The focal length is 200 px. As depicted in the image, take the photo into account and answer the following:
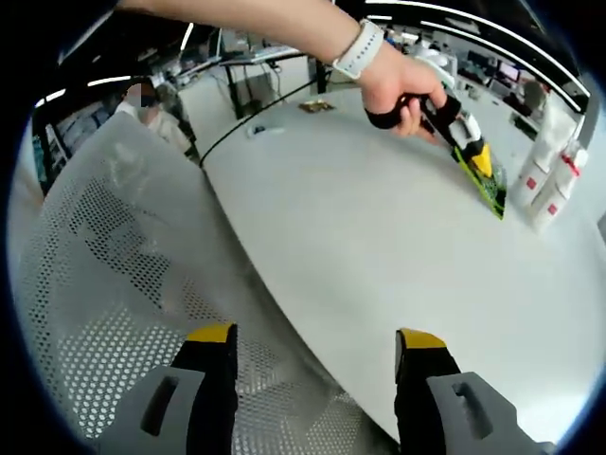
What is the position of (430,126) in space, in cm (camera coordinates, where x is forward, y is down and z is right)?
(19.2, -13.8, 14.3)

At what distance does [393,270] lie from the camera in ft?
0.498

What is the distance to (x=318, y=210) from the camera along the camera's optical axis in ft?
0.624

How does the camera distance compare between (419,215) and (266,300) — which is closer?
(266,300)

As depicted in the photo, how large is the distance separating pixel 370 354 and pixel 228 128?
0.416 m

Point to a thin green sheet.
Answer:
(490, 190)

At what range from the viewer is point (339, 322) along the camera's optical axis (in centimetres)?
13.3

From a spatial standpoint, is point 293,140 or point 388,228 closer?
point 388,228

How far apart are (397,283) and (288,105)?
408 mm

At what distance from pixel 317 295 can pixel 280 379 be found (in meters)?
0.069

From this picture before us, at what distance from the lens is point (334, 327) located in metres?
0.131

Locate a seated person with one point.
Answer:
[152,108]

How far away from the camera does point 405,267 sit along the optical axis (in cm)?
15.2

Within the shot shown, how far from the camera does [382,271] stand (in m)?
0.152

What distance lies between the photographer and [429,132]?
0.645 feet

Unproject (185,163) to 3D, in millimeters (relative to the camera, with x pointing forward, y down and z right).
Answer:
(226, -104, -184)

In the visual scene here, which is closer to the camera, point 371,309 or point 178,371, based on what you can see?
point 178,371

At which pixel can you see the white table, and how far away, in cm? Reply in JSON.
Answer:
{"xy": [379, 246], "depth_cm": 16.5}

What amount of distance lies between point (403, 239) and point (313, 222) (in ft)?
0.273

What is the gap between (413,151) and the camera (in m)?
0.247
